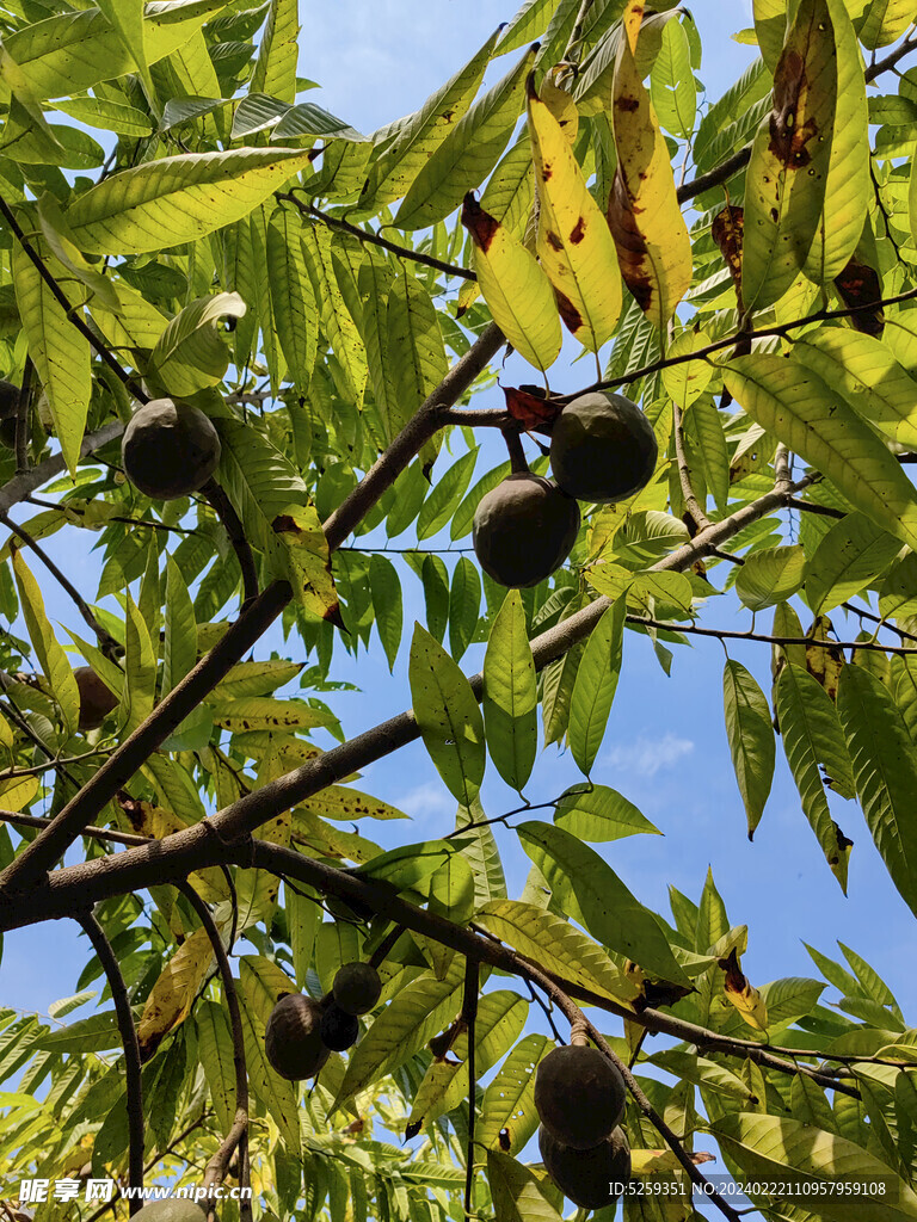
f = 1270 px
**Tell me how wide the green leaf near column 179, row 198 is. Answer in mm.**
42 mm

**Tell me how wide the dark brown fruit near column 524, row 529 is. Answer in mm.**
55 mm

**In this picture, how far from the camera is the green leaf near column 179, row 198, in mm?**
628 mm

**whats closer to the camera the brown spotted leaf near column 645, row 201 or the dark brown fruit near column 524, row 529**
the brown spotted leaf

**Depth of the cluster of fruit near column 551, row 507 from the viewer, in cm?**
66.7 cm

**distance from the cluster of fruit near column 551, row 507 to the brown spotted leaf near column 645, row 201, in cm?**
16.4 cm

